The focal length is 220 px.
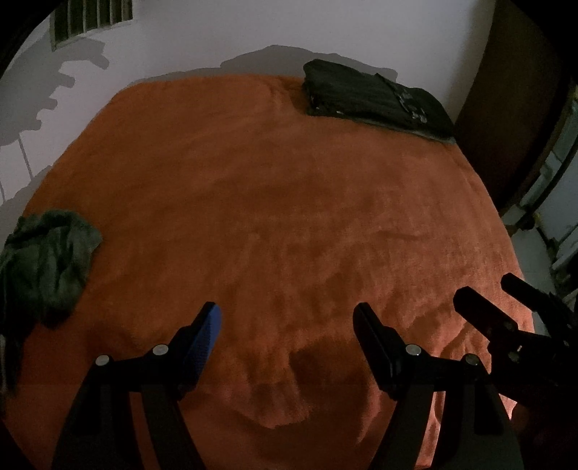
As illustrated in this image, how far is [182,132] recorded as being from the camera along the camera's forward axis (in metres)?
0.457

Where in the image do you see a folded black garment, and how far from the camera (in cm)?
(376, 97), 52.8 cm

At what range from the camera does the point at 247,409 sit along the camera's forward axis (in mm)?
201

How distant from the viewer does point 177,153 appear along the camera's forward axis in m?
0.413

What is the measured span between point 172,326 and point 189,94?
72.7 cm

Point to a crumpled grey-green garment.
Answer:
(46, 264)

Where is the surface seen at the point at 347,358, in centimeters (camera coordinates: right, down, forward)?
(7.1, 14.4, 24.4)

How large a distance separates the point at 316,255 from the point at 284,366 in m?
0.160

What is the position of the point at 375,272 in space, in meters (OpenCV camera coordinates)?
(0.126, 0.043, 0.312)

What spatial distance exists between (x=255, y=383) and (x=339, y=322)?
0.430ft

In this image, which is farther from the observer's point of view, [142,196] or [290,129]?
[290,129]

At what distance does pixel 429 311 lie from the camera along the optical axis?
0.932 feet

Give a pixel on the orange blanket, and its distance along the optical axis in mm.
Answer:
(282, 202), 366 mm

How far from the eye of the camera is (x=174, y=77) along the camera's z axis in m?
0.796

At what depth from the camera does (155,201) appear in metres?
0.343

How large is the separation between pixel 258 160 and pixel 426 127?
54.5cm

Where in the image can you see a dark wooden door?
[512,107]

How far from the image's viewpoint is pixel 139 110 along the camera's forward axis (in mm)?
525

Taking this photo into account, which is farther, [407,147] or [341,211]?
[407,147]

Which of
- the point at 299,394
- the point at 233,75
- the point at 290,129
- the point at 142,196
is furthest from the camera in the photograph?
the point at 233,75

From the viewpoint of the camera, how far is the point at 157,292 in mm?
262
